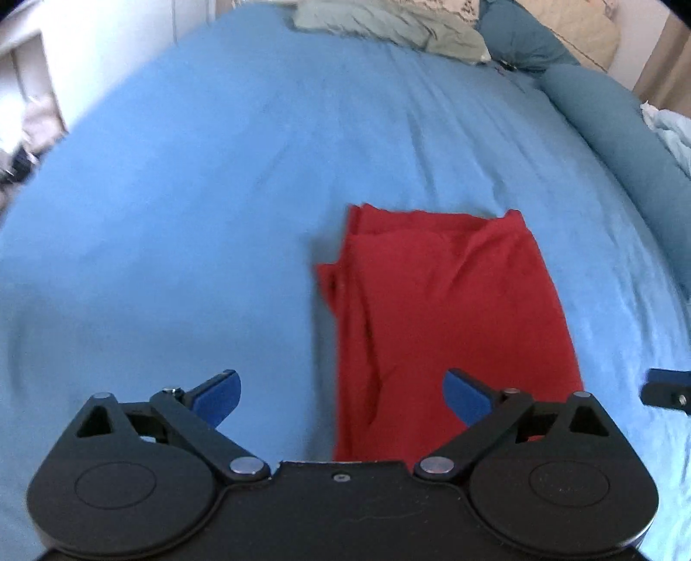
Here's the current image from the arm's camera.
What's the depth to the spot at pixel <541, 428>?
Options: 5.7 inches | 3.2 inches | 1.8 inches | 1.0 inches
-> 3.2 inches
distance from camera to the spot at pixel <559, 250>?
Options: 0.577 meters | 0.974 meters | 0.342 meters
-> 0.342 meters
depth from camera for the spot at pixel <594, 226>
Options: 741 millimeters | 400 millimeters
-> 400 millimeters
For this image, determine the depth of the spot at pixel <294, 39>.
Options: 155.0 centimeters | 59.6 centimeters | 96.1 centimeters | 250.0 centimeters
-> 59.6 centimeters
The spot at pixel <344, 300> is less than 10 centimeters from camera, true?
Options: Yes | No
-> No
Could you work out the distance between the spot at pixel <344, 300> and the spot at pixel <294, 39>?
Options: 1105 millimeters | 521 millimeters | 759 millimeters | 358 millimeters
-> 759 millimeters
